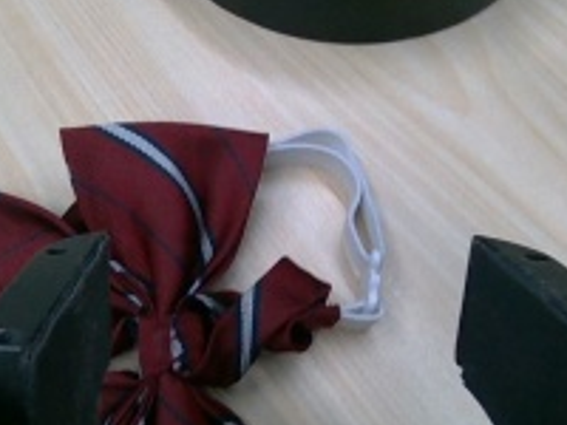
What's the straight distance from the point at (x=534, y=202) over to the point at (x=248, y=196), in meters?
Roughly 0.090 m
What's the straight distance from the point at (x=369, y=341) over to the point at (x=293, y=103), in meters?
Roughly 0.084 m
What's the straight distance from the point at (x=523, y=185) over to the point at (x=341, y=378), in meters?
Roughly 0.086 m
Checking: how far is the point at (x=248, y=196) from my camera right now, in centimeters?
Roughly 17.9 cm
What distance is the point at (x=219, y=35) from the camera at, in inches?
Roughly 8.7 in
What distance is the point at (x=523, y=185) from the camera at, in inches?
Roughly 7.9 in
